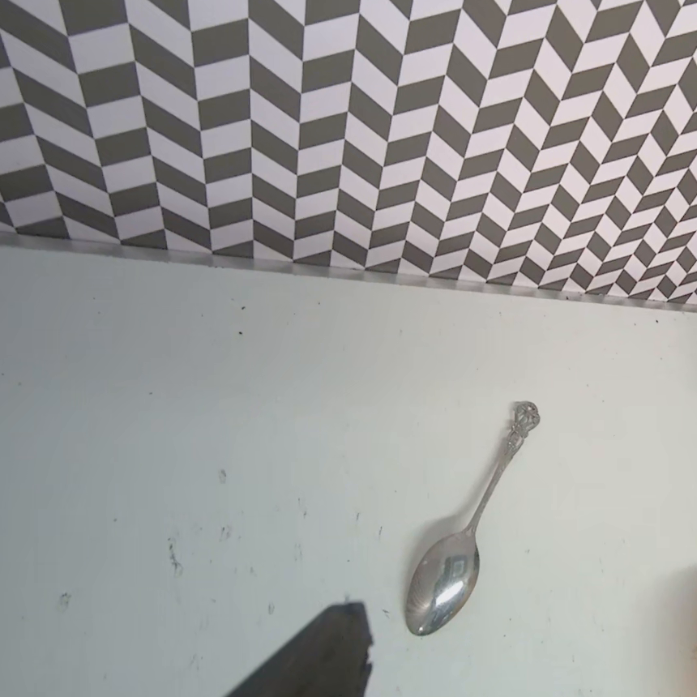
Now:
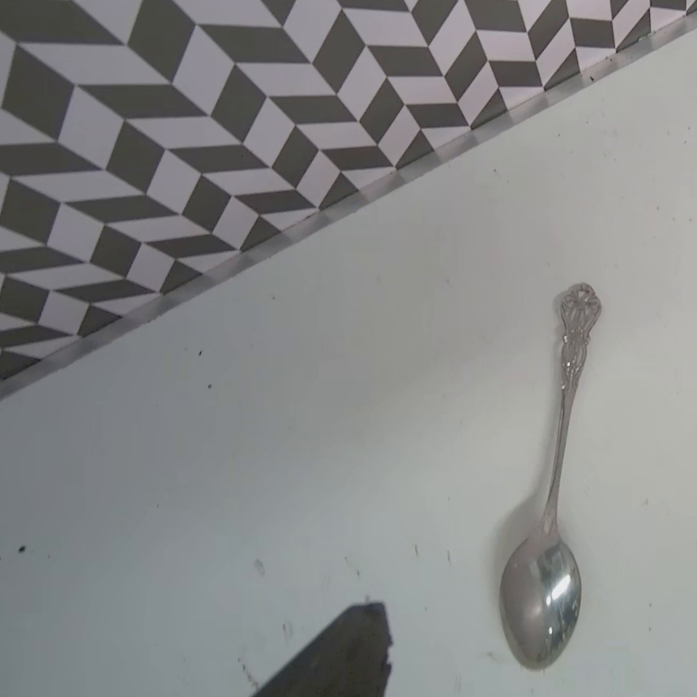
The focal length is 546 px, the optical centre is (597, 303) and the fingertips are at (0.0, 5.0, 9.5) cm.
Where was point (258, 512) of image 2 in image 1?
[232, 437]
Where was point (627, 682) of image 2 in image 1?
[478, 667]
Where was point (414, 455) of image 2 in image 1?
[377, 452]
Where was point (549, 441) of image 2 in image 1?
[480, 485]
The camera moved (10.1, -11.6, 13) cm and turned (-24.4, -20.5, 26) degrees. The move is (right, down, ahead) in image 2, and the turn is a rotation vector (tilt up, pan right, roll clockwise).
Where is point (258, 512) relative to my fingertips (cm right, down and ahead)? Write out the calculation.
In image 1: (232, 437)
Lens distortion: small
With the camera's turn undone = (232, 437) rotated by (24.4, 20.5, -26) degrees = (504, 285)
Disparity in x = 504 − 258 = 246 px
Pixels from centre = 504 − 597 = -93 px
Depth = (focal length × move right − pixels from centre × move ahead) / disparity = (546 × 10.1 − (-93) × 13) / 246 = (5514.6 − (-1209)) / 246 = 6723.6 / 246 = 27.3 cm
Right of the camera ≈ -17.1 cm
Down from the camera ≈ 9.8 cm
From the fingertips = (right, down, depth) − fingertips = (-17.1, 9.8, 27.3) − (0.0, 5.0, 9.5) = (-17.1, 4.8, 17.8) cm
Is that point where the fingertips would close? no
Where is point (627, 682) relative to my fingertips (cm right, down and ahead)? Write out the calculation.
In image 1: (478, 667)
Lens distortion: small
With the camera's turn undone = (478, 667) rotated by (24.4, 20.5, -26) degrees = (776, 374)
Disparity in y = 374 − 682 = -308 px
Pixels from centre = 374 − 303 = 71 px
Depth = (focal length × move down − pixels from centre × move ahead) / disparity = (546 × (-11.6) − 71 × 13) / (-308) = (-6333.6 − 923) / (-308) = -7256.6 / (-308) = 23.6 cm
Right of the camera ≈ 1.2 cm
Down from the camera ≈ 15.3 cm
From the fingertips = (right, down, depth) − fingertips = (1.2, 15.3, 23.6) − (0.0, 5.0, 9.5) = (1.2, 10.3, 14.1) cm
Is that point where the fingertips would close? no
